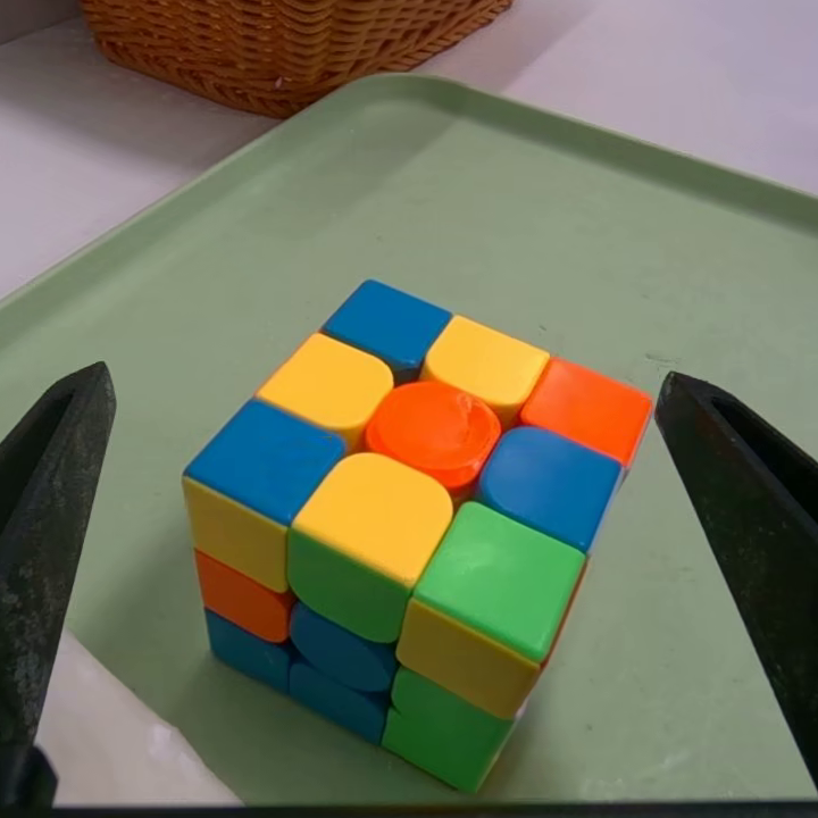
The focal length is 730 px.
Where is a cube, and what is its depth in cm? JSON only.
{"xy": [405, 528], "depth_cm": 9.8}
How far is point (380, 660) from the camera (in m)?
0.108
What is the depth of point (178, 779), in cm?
10.1
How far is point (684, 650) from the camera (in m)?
0.149
